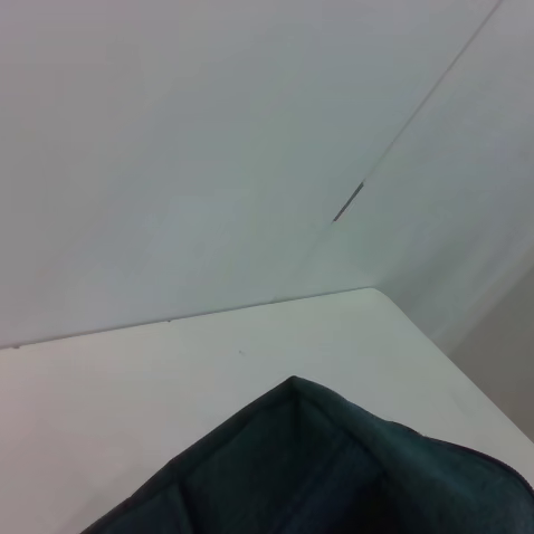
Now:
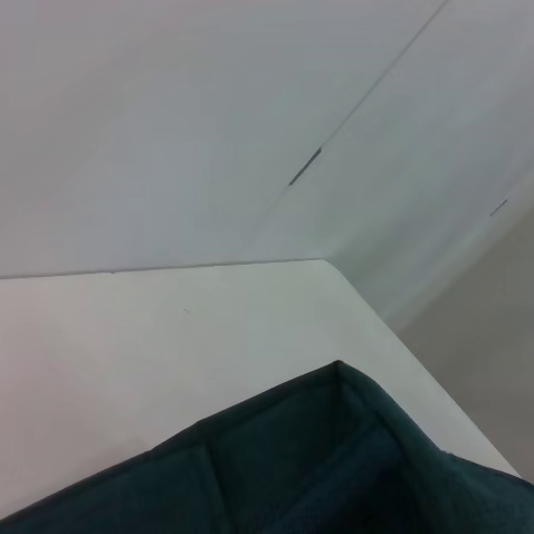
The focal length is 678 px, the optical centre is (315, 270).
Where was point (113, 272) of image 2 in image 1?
[168, 320]
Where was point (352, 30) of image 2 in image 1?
[384, 74]
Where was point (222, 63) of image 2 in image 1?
[260, 120]
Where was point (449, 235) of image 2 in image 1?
[497, 250]
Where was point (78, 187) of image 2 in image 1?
[132, 247]
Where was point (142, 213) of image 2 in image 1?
[192, 264]
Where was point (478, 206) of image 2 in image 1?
[525, 219]
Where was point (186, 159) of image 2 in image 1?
[231, 210]
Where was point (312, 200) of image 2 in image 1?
[355, 233]
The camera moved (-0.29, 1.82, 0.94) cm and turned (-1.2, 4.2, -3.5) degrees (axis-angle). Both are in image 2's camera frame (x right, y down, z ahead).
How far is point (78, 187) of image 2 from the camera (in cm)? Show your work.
Match in image 1: (132, 247)
Lens distortion: small
With the camera's turn undone = (132, 247) rotated by (1.2, -4.2, 3.5) degrees = (80, 219)
Disparity in y = 219 − 187 = 32 px
Pixels from centre = 219 − 270 = -51 px
Depth = (focal length × move down − pixels from centre × move ahead) / disparity = (678 × 1.82 − (-51) × 0.94) / 32 = (1233.96 − (-47.94)) / 32 = 1281.9 / 32 = 40.1 cm
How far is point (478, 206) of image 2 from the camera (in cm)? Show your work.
Match in image 1: (525, 219)
Lens distortion: small
With the camera's turn undone = (525, 219) rotated by (1.2, -4.2, 3.5) degrees = (475, 217)
Disparity in y = 217 − 206 = 11 px
Pixels from centre = 217 − 270 = -53 px
Depth = (focal length × move down − pixels from centre × move ahead) / disparity = (678 × 1.82 − (-53) × 0.94) / 11 = (1233.96 − (-49.82)) / 11 = 1283.78 / 11 = 116.7 cm
